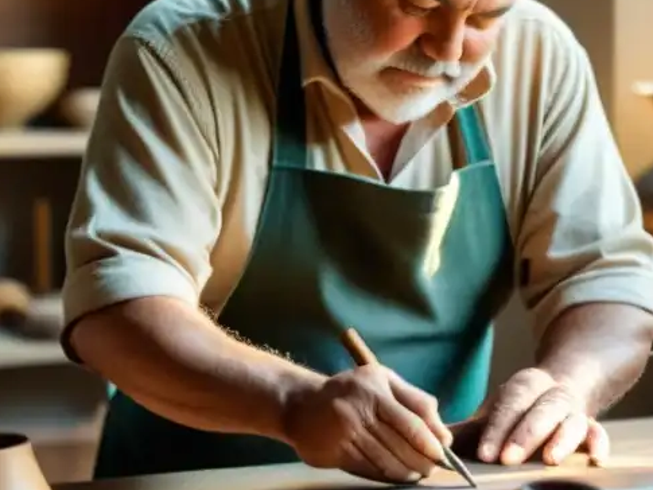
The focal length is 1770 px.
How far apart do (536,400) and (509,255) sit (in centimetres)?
49

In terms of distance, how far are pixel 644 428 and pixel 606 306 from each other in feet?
0.68

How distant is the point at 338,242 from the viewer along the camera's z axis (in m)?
2.44

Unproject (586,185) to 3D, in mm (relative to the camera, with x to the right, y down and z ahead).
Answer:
(370, -85, 2510)

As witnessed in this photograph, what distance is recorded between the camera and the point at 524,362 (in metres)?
3.94

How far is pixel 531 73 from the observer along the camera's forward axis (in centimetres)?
253

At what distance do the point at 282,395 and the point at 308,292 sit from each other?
0.45 metres

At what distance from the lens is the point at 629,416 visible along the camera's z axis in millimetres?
3689

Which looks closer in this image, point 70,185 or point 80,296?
point 80,296

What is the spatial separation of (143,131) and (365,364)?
0.51 m

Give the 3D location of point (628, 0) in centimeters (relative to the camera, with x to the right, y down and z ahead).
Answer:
(62, -51, 364)

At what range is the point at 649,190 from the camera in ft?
11.4

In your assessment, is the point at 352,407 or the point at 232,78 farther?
the point at 232,78

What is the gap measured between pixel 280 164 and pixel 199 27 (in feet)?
0.70

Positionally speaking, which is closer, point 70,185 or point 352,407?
point 352,407

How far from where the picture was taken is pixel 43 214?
4.08 metres

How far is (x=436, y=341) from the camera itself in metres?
2.54

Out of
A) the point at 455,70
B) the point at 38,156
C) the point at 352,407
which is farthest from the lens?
the point at 38,156

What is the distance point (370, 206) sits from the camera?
2.41 metres

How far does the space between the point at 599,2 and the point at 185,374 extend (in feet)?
6.14

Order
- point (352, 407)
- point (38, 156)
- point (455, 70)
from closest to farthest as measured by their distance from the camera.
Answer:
point (352, 407) < point (455, 70) < point (38, 156)

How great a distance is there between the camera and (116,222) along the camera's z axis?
2210 mm

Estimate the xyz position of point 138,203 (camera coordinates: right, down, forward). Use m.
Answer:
(-0.24, -0.05, 2.24)
